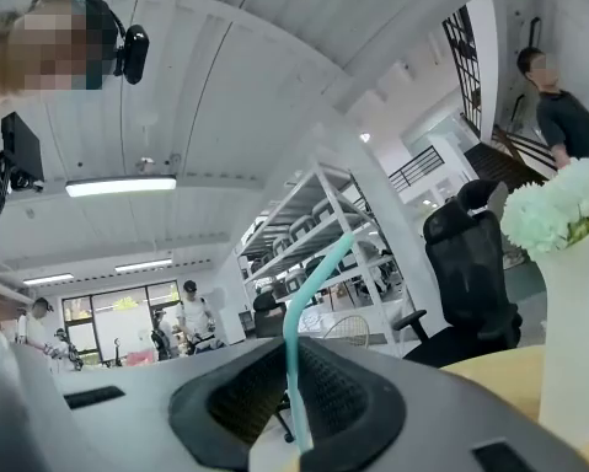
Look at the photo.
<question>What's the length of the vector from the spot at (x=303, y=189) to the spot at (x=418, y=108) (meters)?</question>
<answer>6.78</answer>
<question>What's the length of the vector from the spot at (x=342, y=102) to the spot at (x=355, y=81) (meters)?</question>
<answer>0.27</answer>
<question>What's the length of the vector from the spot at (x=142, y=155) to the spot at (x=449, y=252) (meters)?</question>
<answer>2.85</answer>
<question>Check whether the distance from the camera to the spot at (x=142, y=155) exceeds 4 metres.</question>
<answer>no</answer>
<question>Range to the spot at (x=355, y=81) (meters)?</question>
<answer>1.54</answer>
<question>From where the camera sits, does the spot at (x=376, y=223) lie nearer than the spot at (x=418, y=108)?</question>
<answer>yes</answer>
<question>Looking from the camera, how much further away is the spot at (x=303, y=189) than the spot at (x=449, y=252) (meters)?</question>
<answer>0.75</answer>
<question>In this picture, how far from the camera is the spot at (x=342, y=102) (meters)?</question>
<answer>1.76</answer>
